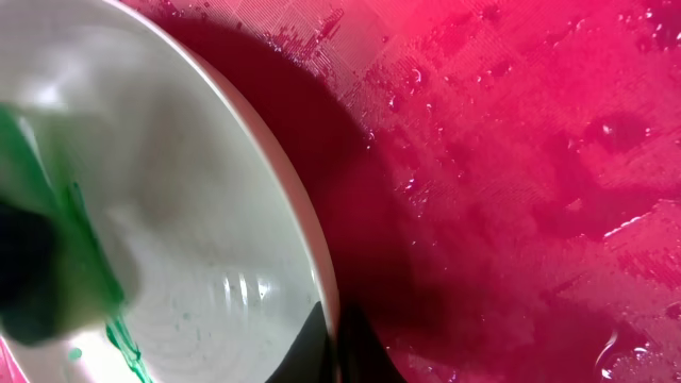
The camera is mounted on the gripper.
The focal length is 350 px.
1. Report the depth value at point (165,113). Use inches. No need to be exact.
4in
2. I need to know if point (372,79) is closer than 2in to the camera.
No
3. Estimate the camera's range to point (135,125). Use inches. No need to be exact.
4in
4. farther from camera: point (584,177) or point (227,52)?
Point (227,52)
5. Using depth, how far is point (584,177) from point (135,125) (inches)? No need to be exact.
5in
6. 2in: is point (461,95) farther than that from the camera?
Yes
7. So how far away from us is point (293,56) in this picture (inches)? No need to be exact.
3in
